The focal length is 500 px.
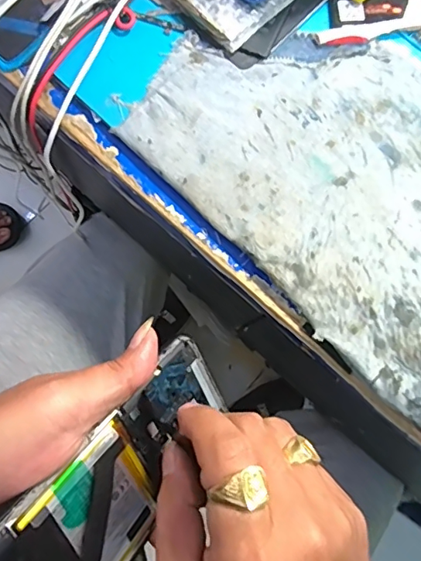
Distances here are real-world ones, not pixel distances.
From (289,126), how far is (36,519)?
26.8cm

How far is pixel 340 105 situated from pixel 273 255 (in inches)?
4.72

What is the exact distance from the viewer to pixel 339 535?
0.22 meters

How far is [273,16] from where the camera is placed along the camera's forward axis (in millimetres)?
336

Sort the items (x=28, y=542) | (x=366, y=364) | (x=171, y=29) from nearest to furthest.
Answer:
(x=28, y=542) < (x=366, y=364) < (x=171, y=29)

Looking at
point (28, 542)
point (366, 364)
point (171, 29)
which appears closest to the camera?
point (28, 542)

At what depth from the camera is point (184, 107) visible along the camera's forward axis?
13.01 inches

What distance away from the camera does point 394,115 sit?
0.34m

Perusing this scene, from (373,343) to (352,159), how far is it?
12.2 centimetres

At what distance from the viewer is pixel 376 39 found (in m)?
0.34

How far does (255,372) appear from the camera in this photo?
110.4 cm

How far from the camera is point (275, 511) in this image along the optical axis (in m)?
0.21

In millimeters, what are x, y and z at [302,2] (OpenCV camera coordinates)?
(67, -203, 343)

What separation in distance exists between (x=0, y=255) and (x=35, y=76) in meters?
0.86

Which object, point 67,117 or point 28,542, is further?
point 67,117

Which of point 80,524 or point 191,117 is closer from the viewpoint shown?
point 80,524

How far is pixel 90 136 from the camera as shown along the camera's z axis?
337 mm

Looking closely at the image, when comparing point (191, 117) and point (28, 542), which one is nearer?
point (28, 542)

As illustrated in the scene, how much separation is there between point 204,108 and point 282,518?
24.5 centimetres

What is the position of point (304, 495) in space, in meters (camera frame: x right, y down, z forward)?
(0.038, 0.087, 0.222)

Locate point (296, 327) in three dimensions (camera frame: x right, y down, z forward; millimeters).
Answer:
(54, 28, 327)

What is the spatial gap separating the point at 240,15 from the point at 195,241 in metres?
0.16

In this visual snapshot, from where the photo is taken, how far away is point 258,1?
32.2cm
